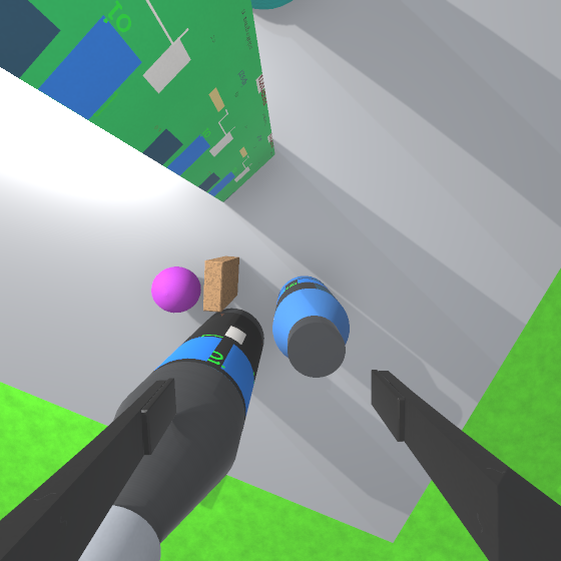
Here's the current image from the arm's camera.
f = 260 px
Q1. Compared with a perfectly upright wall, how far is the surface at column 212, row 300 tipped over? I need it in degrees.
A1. 90

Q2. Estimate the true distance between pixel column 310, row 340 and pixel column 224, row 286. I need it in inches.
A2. 3.3

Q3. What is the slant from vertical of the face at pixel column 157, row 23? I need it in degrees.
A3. 0

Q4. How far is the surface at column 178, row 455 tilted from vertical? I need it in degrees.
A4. 24

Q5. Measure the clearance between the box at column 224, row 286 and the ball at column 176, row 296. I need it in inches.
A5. 0.7

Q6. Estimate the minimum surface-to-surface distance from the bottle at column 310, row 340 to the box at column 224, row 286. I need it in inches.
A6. 1.5

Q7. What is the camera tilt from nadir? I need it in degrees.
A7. 9

